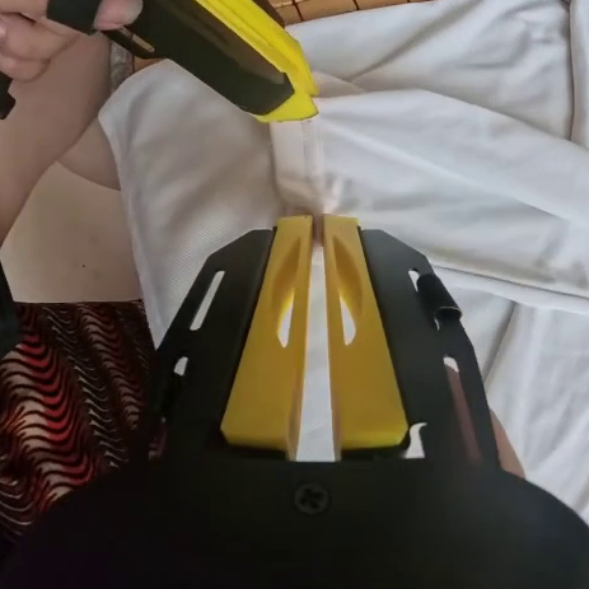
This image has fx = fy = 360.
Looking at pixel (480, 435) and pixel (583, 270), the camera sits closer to pixel (480, 435).
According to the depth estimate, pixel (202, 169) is 19.4 centimeters from the camera.
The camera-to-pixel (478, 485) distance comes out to 5.0 centimeters.
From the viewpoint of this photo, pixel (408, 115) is 18.3 centimeters away.
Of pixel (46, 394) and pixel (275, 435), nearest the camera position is pixel (275, 435).
